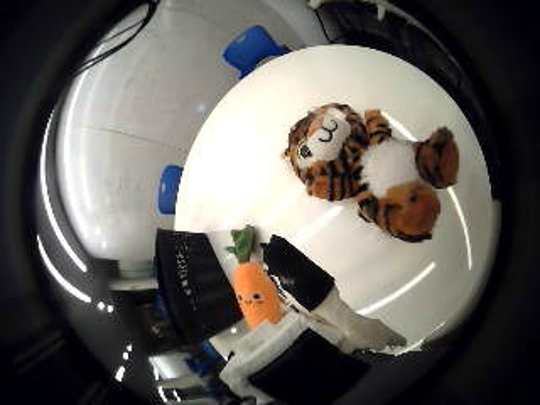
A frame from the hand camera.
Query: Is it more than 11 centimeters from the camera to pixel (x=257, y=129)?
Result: yes
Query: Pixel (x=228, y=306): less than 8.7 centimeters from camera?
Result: no
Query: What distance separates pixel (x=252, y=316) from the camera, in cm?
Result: 13.4 centimeters
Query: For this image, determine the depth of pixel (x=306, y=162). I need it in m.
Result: 0.116 meters
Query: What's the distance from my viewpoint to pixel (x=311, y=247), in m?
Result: 0.156 meters
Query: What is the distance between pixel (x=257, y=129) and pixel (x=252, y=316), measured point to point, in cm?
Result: 33.4 centimeters
